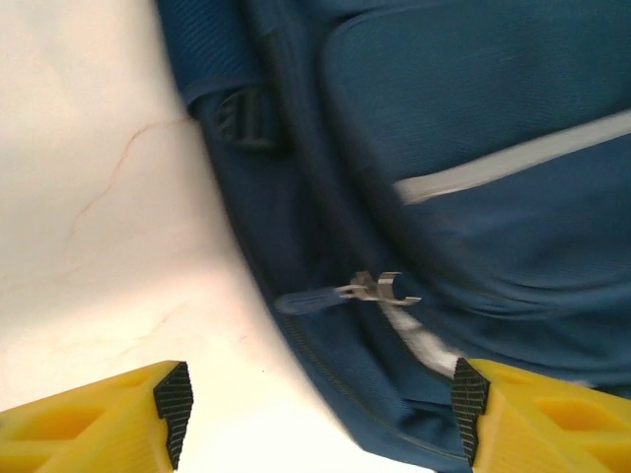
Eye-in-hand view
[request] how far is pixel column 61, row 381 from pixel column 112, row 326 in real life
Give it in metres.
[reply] Estimated: 0.033 m.
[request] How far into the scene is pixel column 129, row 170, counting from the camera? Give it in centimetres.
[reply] About 21.3 cm from the camera.
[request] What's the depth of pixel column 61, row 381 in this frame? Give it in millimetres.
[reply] It's 185 mm away.
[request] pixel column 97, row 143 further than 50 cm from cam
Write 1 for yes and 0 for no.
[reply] 0
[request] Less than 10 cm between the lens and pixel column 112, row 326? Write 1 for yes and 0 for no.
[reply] 0
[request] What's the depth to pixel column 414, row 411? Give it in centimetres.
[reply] I'd say 18.0 cm.
